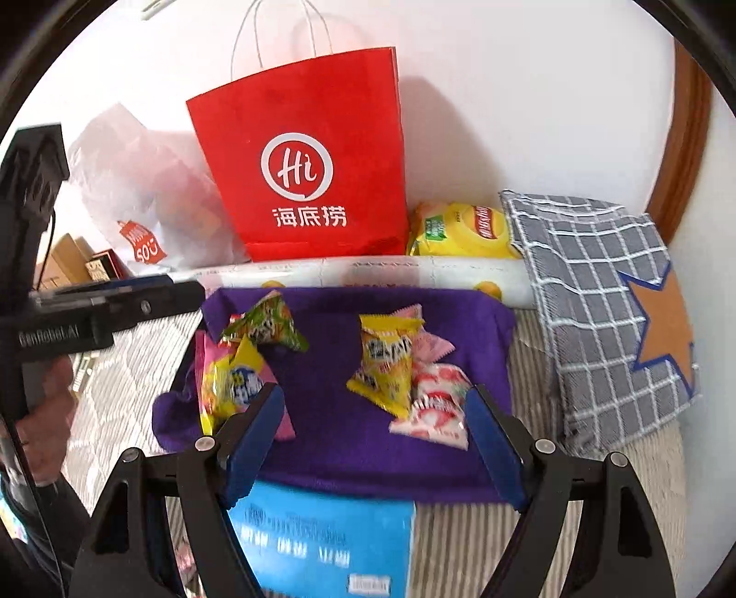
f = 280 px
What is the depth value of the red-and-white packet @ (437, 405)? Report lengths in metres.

0.224 m

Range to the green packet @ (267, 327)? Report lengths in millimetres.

265 mm

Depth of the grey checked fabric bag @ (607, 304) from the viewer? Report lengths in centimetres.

24.3 cm

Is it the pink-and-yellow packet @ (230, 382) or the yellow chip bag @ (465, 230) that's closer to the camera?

the pink-and-yellow packet

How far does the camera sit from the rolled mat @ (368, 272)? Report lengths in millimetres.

303 mm

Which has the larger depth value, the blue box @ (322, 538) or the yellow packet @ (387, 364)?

the yellow packet

